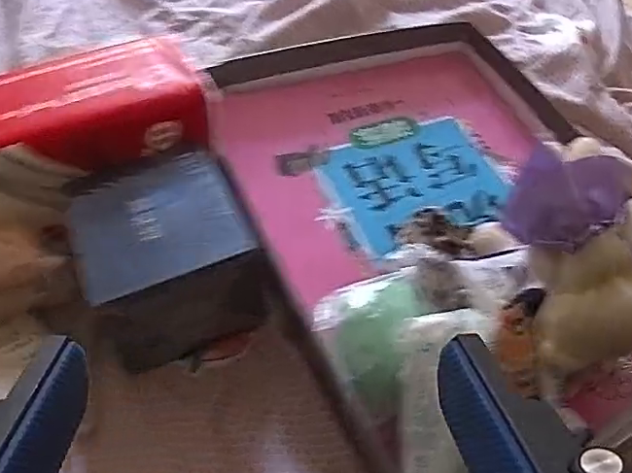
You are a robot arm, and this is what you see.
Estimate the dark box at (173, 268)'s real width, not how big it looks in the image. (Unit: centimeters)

7.8 centimeters

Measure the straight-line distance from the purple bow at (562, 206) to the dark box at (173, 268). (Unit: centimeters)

17.1 centimeters

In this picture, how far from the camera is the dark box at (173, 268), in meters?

0.249 meters

